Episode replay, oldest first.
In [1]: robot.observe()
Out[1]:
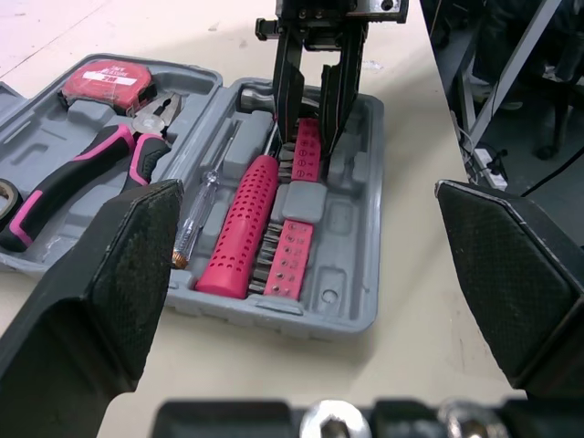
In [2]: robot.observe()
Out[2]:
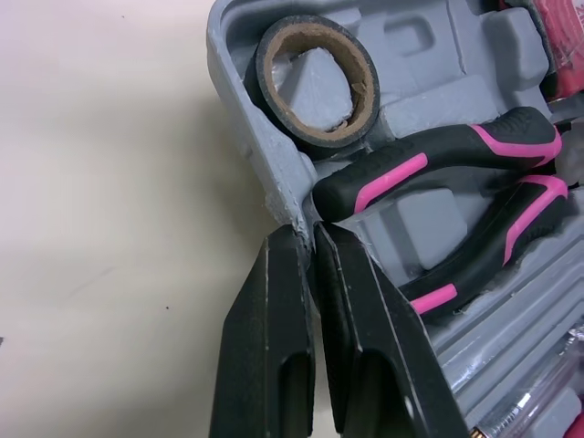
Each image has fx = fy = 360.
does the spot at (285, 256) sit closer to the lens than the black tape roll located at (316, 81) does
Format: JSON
{"answer": true}
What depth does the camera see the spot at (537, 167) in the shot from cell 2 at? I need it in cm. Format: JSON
{"answer_cm": 14.0}
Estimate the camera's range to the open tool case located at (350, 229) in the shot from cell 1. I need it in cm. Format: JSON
{"answer_cm": 20.5}
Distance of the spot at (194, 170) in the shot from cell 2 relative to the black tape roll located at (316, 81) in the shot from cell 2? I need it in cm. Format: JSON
{"answer_cm": 4.9}
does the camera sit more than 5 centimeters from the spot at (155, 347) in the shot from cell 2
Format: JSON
{"answer": true}
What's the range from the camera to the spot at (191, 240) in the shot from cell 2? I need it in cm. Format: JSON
{"answer_cm": 11.5}
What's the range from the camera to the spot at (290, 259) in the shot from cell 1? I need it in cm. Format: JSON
{"answer_cm": 18.2}
